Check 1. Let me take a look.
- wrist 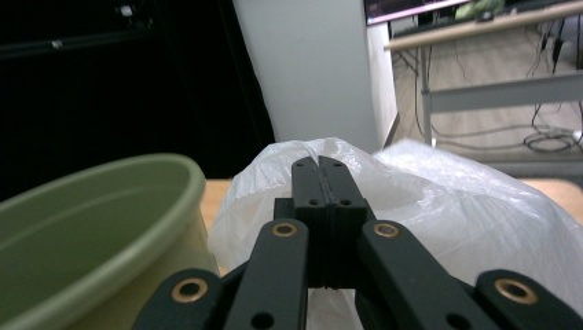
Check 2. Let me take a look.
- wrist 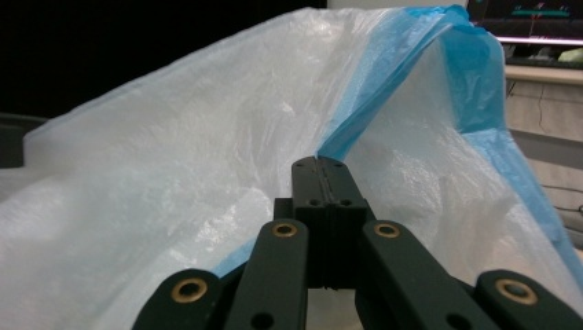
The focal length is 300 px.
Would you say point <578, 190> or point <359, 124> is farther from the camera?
Point <578, 190>
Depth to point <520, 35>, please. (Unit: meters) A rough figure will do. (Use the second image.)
1.4 m
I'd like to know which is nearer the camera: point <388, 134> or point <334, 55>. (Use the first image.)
Point <334, 55>
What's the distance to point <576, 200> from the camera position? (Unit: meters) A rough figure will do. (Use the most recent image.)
1.6 m
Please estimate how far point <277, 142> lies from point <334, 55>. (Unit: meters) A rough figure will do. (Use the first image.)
0.7 m
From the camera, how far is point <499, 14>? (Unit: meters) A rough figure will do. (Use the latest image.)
1.4 m
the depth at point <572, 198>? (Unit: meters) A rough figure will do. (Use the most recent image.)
1.7 m
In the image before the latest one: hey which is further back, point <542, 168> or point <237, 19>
Point <237, 19>
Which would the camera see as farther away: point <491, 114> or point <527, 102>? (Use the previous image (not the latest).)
Point <491, 114>
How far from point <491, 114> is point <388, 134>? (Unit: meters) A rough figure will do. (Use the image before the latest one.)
0.7 m
